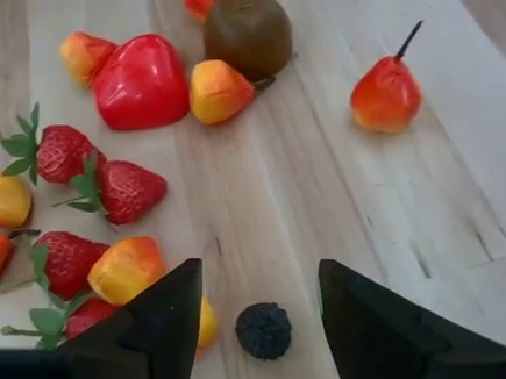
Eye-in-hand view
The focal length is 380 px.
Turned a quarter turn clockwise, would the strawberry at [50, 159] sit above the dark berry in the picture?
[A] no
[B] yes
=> B
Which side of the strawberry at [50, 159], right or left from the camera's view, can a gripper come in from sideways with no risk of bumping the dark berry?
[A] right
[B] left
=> B
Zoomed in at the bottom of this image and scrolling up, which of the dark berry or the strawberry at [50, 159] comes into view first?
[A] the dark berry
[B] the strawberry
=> A
